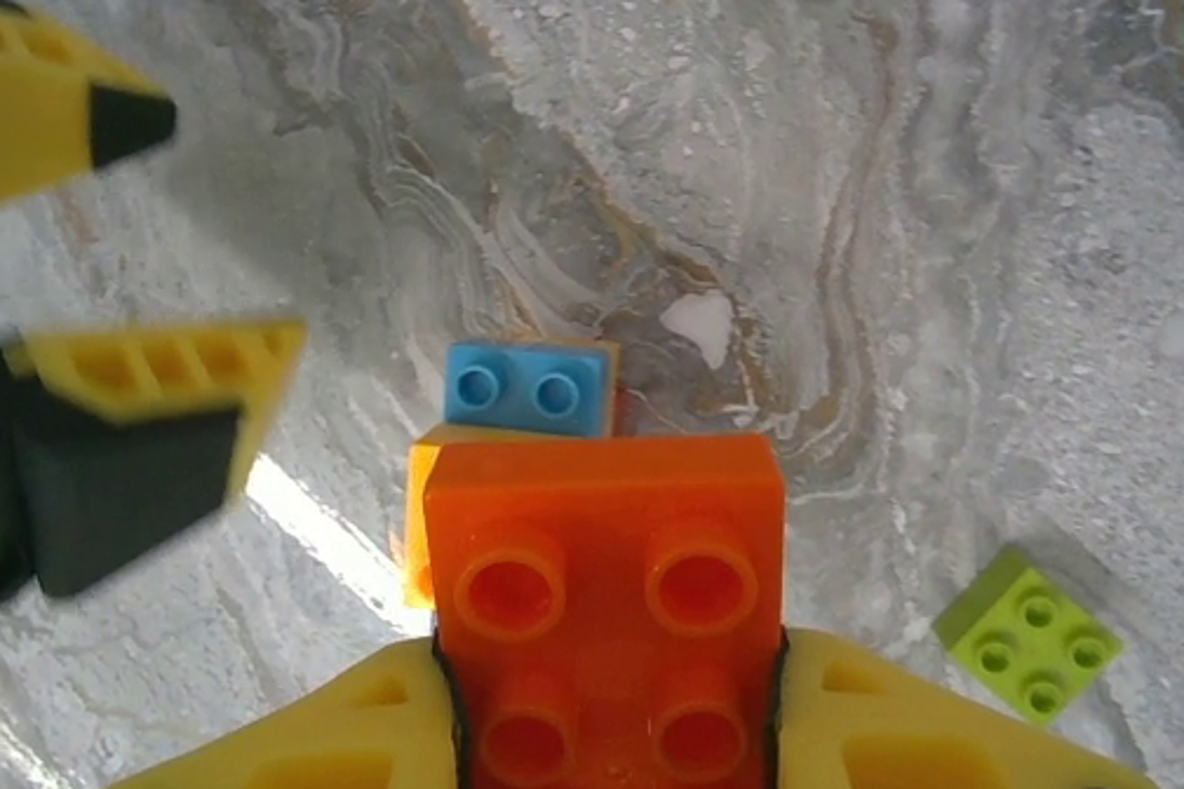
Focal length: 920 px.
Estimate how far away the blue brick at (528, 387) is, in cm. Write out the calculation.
Physical span: about 3.3 cm
Opposite edges: (448, 383), (610, 393)
Span in the image = sqrt((610 - 448)^2 + (393 - 383)^2) = 162 px
Distance = focal length * physical span / span in the image = 920 * 3.3 / 162 = 18.7 cm
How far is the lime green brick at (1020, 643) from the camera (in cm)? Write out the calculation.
Physical span: about 3.1 cm
Opposite edges: (984, 683), (1066, 595)
Span in the image = sqrt((1066 - 984)^2 + (683 - 595)^2) = 120 px
Distance = focal length * physical span / span in the image = 920 * 3.1 / 120 = 23.8 cm
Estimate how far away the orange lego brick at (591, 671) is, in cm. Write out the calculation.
Physical span: about 2.9 cm
Opposite edges: (454, 671), (771, 671)
Span in the image = 771 - 454 = 317 px
Distance = focal length * physical span / span in the image = 920 * 2.9 / 317 = 8.4 cm
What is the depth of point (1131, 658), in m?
0.25
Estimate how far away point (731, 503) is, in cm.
8.3
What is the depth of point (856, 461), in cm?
25.5
